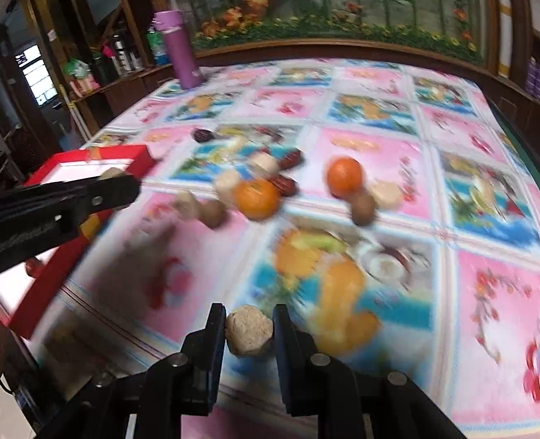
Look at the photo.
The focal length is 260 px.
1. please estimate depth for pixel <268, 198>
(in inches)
Approximately 7 inches.
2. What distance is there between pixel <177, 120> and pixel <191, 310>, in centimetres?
Approximately 35 centimetres.
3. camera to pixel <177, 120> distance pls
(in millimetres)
Approximately 395 millimetres.
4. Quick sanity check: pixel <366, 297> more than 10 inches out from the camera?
No.
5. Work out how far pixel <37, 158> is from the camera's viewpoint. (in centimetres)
Approximately 249 centimetres.
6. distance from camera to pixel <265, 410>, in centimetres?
Approximately 10 centimetres.
